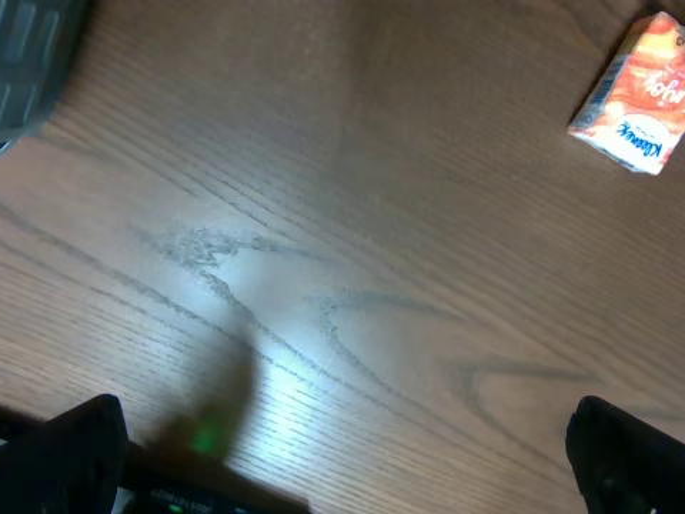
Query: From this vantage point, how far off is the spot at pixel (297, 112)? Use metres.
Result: 0.282 m
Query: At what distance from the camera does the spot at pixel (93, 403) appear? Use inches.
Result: 3.5 in
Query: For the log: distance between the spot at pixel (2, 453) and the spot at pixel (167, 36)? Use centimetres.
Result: 26.0 cm
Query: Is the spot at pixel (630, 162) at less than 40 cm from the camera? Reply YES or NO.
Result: YES
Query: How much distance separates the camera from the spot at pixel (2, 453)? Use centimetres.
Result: 6.8 cm
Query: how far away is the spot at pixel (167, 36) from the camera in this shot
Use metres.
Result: 0.269 m
